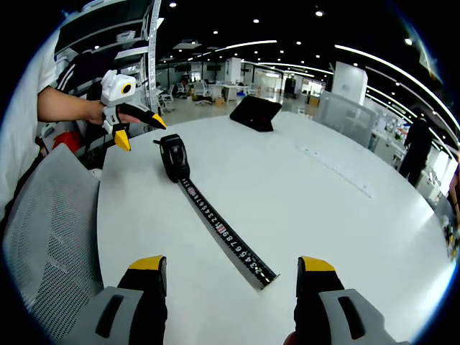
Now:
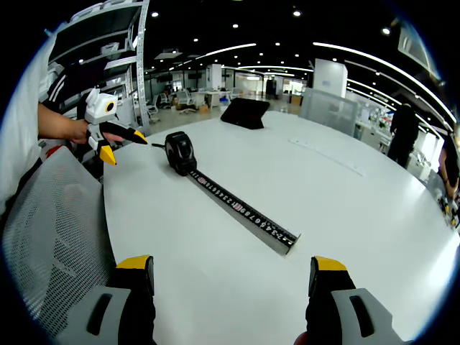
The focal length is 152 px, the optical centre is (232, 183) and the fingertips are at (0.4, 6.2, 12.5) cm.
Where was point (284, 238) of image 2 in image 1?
[262, 274]
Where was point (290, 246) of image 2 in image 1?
[266, 284]
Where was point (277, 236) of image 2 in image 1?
[256, 270]
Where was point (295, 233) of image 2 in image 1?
[274, 270]
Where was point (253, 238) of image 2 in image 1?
[230, 266]
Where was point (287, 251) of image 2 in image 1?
[263, 288]
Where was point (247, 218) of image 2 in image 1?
[228, 244]
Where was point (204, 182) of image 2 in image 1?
[193, 193]
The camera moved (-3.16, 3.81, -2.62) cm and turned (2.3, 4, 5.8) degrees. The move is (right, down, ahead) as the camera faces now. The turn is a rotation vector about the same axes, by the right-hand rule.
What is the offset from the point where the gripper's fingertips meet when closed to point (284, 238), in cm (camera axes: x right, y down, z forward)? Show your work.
Same point in image 1: (262, 274)
Lens distortion: too large to triangulate
Depth by eye ≈ 17.9 cm
Right of the camera ≈ 6.7 cm
Down from the camera ≈ 7.2 cm
From the fingertips = (right, down, depth) - fingertips = (6.7, 7.2, 17.9) - (0.4, 6.2, 12.5) = (6.3, 1.0, 5.4) cm
If I closed now, would that point be between the fingertips? no
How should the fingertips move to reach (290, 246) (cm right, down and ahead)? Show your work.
Same point in image 1: (266, 284)
Lens distortion: too large to triangulate
Depth by eye ≈ 16.8 cm
Right of the camera ≈ 7.2 cm
Down from the camera ≈ 7.9 cm
From the fingertips = (right, down, depth) - fingertips = (7.2, 7.9, 16.8) - (0.4, 6.2, 12.5) = (6.8, 1.7, 4.3) cm
If I closed now, would that point be between the fingertips? no
